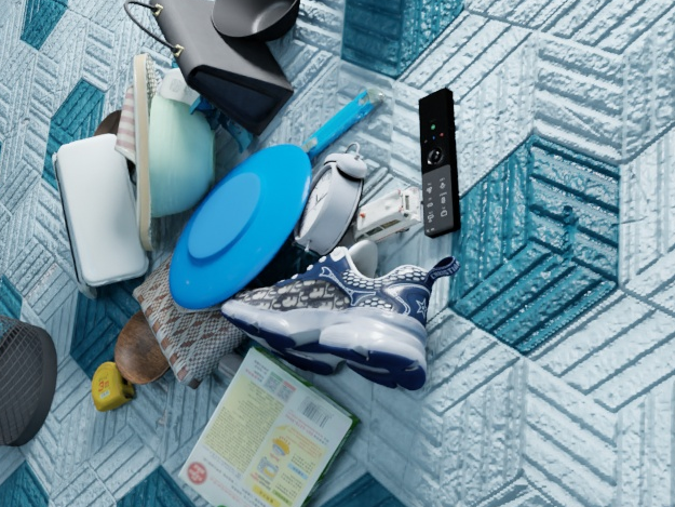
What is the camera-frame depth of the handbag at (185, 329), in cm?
118.4
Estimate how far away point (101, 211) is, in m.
1.323
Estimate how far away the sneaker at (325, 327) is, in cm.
99.4
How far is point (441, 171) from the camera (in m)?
0.959
